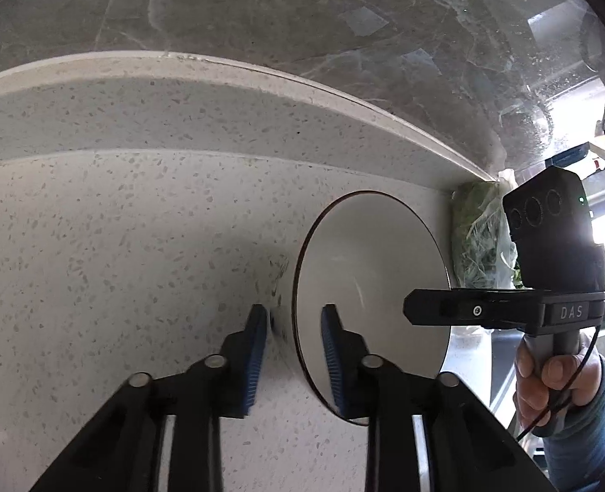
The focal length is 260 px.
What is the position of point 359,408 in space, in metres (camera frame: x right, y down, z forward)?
(0.018, 0.050, 0.067)

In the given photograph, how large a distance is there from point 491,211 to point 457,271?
99 millimetres

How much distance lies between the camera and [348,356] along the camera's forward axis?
0.275 ft

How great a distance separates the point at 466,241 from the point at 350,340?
29.9cm

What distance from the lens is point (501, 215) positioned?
27.1 cm

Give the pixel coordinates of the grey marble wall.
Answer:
(301, 23)

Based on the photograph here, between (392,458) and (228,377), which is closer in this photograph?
(392,458)

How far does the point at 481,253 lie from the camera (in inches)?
11.49

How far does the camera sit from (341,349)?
8.8 centimetres

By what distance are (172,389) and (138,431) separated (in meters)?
0.02

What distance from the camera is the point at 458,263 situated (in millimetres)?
313

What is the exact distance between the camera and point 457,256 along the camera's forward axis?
1.032 ft

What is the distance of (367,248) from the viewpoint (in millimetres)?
170

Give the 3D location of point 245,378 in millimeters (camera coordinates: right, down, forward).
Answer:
(-17, 41, 71)

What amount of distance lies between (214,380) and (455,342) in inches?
13.29

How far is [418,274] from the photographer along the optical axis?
7.15 inches
